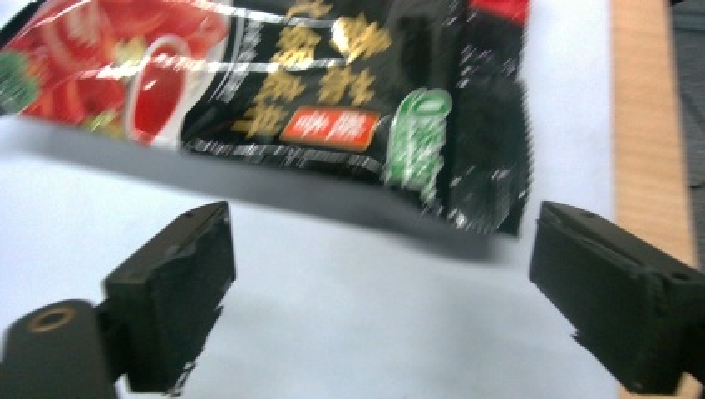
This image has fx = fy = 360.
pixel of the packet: <333, 92>
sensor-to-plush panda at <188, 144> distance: not in frame
